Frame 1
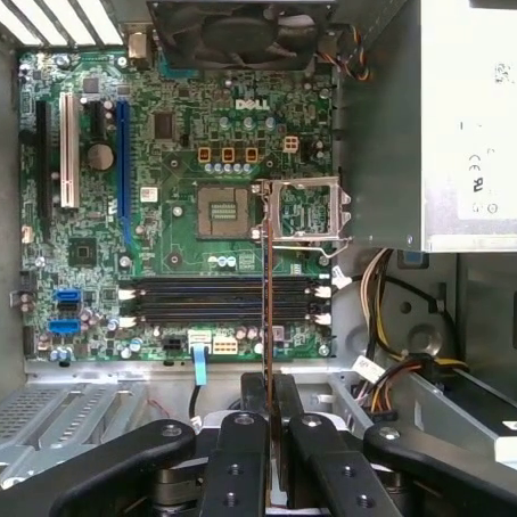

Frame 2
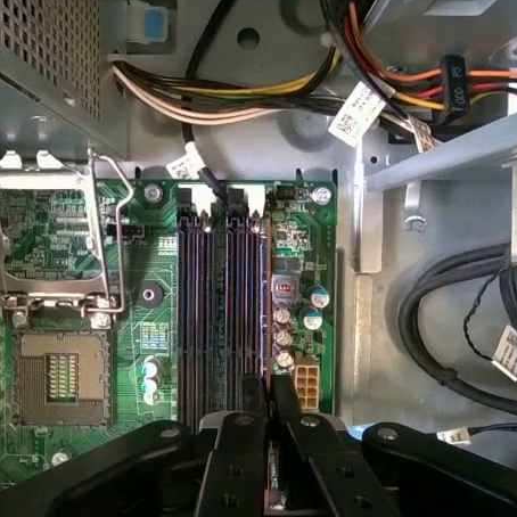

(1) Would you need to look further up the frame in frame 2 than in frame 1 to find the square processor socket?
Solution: no
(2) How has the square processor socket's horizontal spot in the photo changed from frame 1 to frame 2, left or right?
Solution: left
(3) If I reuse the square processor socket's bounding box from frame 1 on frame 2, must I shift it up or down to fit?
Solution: down
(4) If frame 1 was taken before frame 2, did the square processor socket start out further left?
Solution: no
